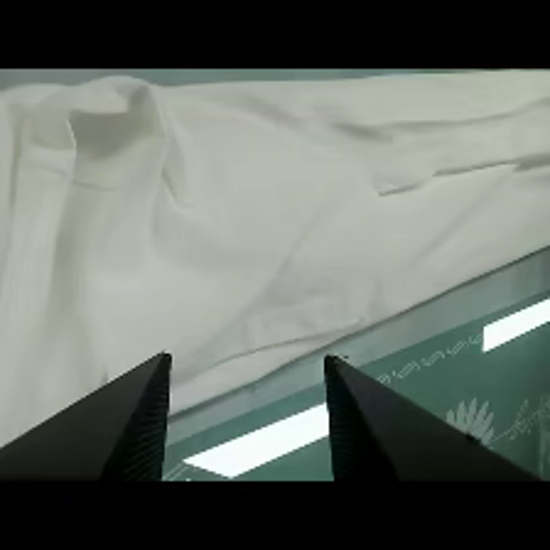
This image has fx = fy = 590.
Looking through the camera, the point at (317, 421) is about 0.389 m away.
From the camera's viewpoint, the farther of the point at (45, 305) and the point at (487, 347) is the point at (487, 347).
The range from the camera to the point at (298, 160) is 0.340 m.
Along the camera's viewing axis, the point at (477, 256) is 0.480 m out.
